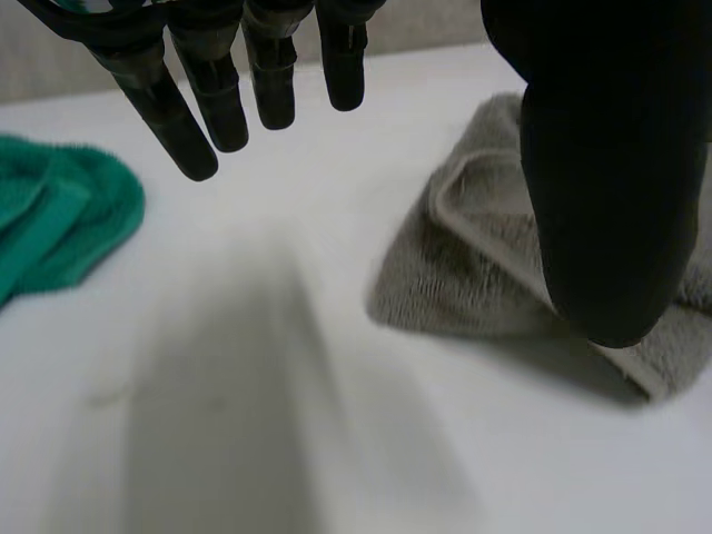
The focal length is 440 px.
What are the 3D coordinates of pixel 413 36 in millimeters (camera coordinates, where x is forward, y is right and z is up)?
(685, 89, 370)

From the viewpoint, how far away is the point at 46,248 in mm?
298

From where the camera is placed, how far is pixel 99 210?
1.068 feet

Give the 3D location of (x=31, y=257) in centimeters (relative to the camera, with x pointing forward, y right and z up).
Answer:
(29.1, -21.9, 0.9)

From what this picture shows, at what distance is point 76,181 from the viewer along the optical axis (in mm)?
327

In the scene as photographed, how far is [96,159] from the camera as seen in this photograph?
1.184 ft

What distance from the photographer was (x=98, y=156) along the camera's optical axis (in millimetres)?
363

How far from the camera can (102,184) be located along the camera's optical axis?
34.4 cm

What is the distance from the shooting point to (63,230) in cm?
30.8

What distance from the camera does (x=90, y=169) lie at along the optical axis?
0.354 metres

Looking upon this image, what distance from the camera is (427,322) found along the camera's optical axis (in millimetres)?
262

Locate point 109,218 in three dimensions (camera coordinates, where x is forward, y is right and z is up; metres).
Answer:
(0.322, -0.184, 0.039)
